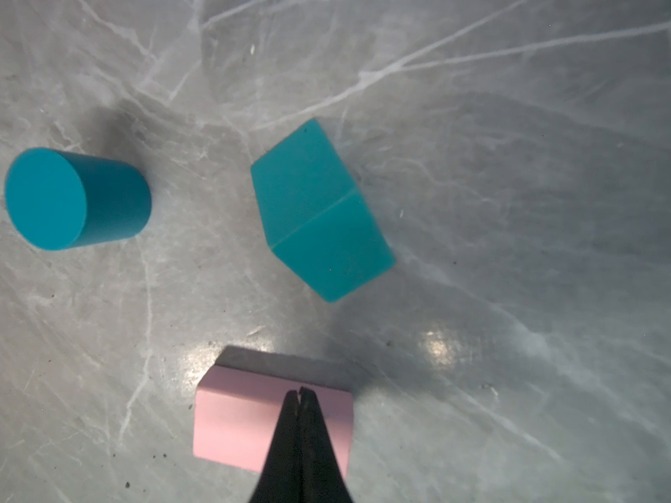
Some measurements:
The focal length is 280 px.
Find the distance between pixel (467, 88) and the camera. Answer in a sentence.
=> The camera sees pixel (467, 88) at a depth of 0.099 m.
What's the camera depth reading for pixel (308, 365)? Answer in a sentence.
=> The distance from the camera to pixel (308, 365) is 0.116 m.
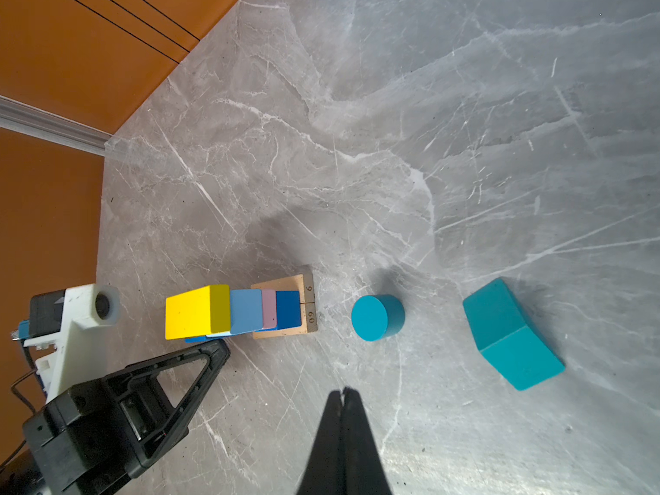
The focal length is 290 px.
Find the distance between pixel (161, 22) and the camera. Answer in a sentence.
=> The camera sees pixel (161, 22) at a depth of 0.483 m.
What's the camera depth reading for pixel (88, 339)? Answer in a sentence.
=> The distance from the camera to pixel (88, 339) is 0.237 m.
